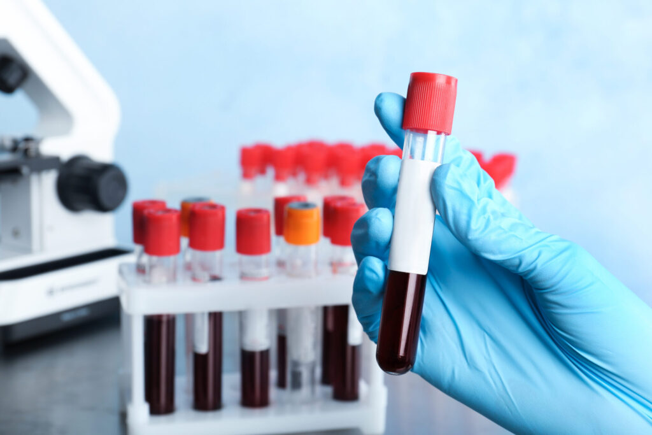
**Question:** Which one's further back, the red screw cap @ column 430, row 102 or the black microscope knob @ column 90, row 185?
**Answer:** black microscope knob

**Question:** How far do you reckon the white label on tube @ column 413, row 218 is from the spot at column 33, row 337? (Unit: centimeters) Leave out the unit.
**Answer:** 29.5

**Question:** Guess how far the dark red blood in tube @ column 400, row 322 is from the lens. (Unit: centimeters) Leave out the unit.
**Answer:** 38.0

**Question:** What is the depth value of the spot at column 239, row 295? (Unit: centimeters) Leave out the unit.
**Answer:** 47.4

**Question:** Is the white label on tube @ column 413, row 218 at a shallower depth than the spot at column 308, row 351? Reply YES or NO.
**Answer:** YES.

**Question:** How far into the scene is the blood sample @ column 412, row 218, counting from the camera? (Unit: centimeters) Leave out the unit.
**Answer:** 38.0

